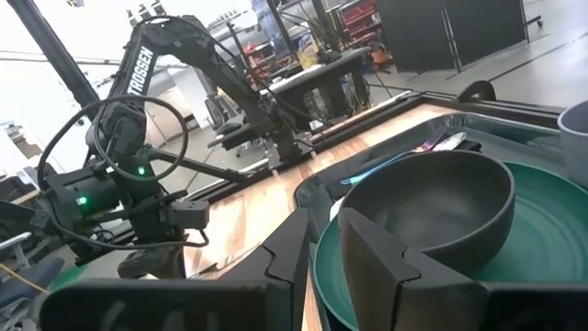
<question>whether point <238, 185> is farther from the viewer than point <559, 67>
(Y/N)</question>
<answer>N.</answer>
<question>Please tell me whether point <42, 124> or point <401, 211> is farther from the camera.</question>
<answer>Point <42, 124>.</answer>
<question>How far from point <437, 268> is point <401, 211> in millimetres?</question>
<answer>284 millimetres.</answer>
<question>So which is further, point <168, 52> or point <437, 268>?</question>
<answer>Point <168, 52>.</answer>
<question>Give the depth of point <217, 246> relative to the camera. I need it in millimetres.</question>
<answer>540 millimetres.</answer>
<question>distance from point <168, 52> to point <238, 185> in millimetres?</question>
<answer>355 millimetres.</answer>
